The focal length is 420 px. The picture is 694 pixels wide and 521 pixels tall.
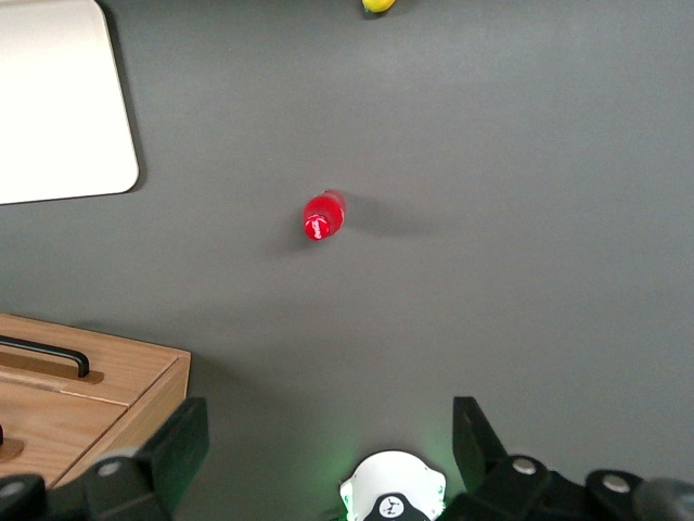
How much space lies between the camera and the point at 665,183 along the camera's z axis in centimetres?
61.9

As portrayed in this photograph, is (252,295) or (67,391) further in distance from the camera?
(252,295)

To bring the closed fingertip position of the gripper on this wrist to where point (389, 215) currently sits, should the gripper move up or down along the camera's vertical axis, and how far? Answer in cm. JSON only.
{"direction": "up", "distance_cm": 12.2}

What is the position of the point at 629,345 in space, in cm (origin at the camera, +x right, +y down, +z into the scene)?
(45.9, 14.0, 68.6)

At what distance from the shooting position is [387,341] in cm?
68.4

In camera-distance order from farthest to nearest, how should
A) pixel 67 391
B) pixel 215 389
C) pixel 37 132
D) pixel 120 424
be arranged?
pixel 215 389, pixel 37 132, pixel 67 391, pixel 120 424

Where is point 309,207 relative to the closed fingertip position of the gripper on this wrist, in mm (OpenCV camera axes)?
(-41, -116, 342)

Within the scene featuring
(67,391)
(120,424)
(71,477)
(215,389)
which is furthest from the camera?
(215,389)

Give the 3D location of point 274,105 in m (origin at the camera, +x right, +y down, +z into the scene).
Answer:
(-0.110, -0.221, 0.592)

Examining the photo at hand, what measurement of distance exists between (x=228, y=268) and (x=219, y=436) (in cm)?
31.0

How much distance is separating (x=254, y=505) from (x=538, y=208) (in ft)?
2.355

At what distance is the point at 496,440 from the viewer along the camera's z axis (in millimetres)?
105

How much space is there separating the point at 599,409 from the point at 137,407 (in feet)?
2.402

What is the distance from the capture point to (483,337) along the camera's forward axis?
68.1cm

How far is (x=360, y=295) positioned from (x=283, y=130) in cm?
27.5

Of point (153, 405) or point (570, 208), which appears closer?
point (153, 405)

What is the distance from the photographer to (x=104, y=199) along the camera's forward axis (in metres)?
0.626

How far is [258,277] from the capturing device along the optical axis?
65.6cm

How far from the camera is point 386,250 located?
2.117ft

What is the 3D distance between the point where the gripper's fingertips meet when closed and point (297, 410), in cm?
60.4

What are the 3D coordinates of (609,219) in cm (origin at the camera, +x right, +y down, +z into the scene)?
(39.4, -6.3, 63.3)

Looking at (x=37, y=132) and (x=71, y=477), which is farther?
(x=37, y=132)

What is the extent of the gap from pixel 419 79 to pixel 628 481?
582mm

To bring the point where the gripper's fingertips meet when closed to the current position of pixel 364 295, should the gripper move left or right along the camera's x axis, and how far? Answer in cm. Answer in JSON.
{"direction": "right", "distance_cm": 3.0}

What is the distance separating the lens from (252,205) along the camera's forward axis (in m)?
0.628

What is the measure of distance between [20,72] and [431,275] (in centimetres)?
65.6

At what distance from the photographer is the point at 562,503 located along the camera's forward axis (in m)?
0.089
